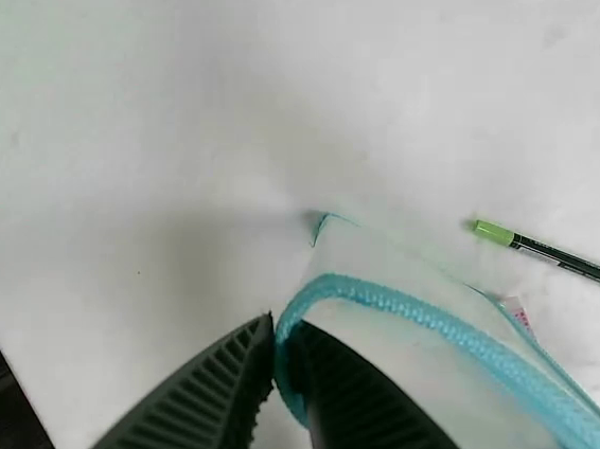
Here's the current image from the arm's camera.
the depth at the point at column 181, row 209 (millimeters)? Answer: Depth: 306 millimeters.
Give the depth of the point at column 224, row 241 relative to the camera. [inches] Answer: Roughly 12.0 inches.
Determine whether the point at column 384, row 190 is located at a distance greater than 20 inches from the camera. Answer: No
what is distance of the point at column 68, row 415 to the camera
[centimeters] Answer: Estimated at 28.9 centimeters.
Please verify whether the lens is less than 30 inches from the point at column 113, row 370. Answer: Yes
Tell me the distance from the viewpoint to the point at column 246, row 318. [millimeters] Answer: The point at column 246, row 318 sits about 297 millimeters away.
